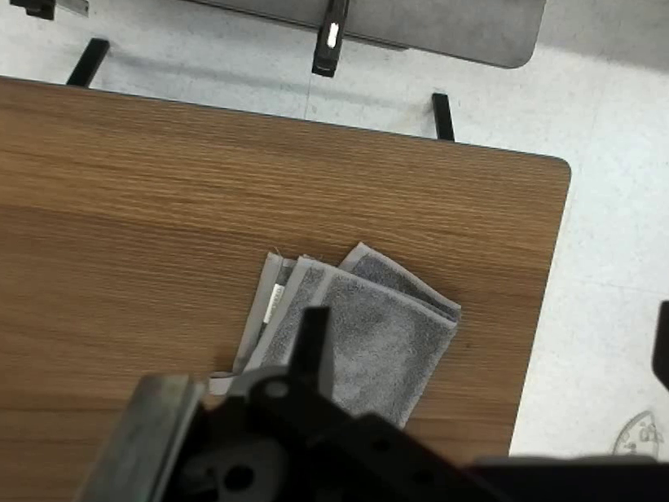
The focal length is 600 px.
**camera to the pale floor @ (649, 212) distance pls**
1.26m.

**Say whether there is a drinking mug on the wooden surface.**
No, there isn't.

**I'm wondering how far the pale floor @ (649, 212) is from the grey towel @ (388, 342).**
0.95m.

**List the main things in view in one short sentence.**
A folded cloth on a wood-grain table, part of a grey panel, a pale floor and dark gripper parts are in view.

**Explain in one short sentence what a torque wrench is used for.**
A torque wrench is used to tighten bolts or nuts to a specific torque.

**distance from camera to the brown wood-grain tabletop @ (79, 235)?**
0.56m.

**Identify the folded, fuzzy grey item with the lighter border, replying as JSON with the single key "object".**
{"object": "towel"}

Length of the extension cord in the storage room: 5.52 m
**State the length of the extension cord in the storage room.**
5.52 m

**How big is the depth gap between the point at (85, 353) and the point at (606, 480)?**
0.50m.

